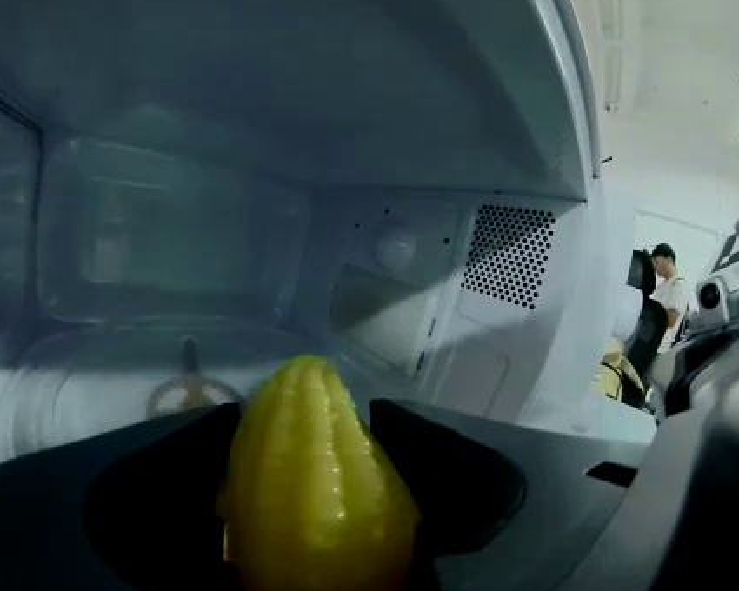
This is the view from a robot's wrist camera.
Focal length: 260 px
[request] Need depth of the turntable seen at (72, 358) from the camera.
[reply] It's about 10.8 cm away.
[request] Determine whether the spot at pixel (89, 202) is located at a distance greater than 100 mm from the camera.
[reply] yes
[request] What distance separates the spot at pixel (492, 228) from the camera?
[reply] That's 16.4 cm.
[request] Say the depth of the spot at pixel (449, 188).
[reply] Roughly 18.1 cm.
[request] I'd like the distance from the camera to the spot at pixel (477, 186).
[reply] I'd estimate 16.6 cm.
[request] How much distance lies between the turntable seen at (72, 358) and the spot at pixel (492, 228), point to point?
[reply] My estimate is 29.9 cm.
